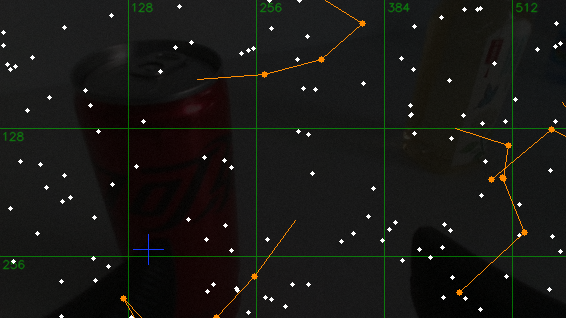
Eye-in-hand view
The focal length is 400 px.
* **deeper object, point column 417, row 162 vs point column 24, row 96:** point column 24, row 96
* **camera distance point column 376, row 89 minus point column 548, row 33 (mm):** -282
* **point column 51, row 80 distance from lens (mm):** 466
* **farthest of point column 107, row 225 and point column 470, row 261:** point column 107, row 225
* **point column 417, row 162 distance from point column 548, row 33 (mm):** 624
